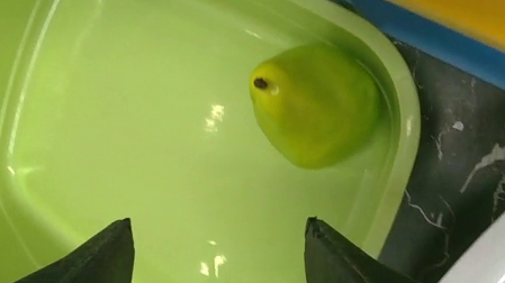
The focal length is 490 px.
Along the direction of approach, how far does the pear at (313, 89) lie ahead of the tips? 4.2 in
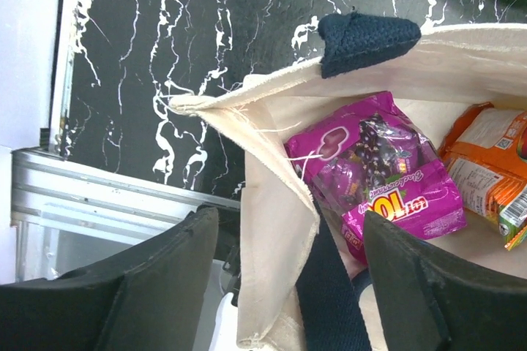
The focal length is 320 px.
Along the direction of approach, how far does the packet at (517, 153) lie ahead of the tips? 4.8 in
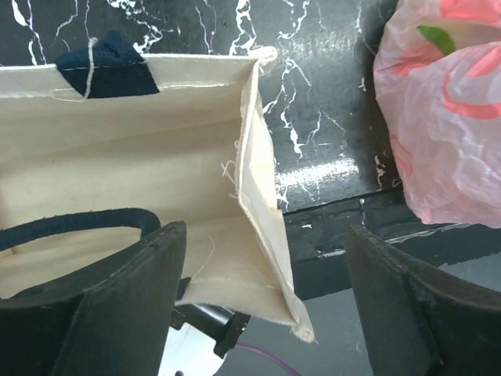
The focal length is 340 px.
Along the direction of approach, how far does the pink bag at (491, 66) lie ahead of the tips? 5.7 in
